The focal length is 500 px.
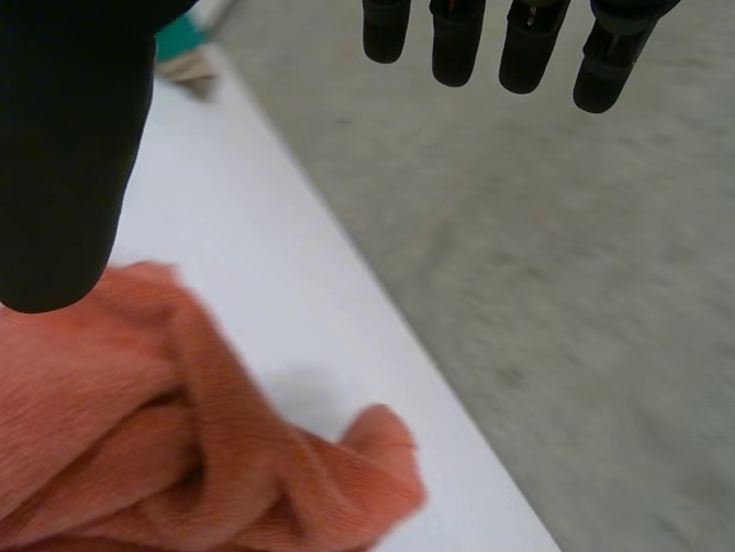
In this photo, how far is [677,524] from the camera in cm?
48.8

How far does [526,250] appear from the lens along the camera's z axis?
0.56 meters

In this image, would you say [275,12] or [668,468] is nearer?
[668,468]

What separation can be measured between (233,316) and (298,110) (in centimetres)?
43.3

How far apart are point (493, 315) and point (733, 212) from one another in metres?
0.25

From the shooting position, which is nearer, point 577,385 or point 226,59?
point 577,385

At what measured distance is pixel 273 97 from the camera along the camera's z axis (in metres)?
0.78

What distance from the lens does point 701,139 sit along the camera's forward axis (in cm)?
46.3

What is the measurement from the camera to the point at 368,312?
22.37 inches

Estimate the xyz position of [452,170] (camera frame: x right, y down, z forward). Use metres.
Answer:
(0.104, -0.129, 0.609)

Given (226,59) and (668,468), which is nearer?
(668,468)

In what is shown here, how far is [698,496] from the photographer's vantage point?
477mm

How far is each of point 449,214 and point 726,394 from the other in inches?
12.96

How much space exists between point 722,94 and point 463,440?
0.41 m

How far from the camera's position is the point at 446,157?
0.61 metres

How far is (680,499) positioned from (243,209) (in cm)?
51.8

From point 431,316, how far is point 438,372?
0.07 meters

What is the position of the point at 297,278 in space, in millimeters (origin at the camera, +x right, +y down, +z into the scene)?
(-72, 2, 516)

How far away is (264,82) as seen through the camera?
785 mm

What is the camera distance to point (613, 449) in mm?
515

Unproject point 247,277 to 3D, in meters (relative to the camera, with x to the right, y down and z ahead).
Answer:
(-0.110, 0.001, 0.461)
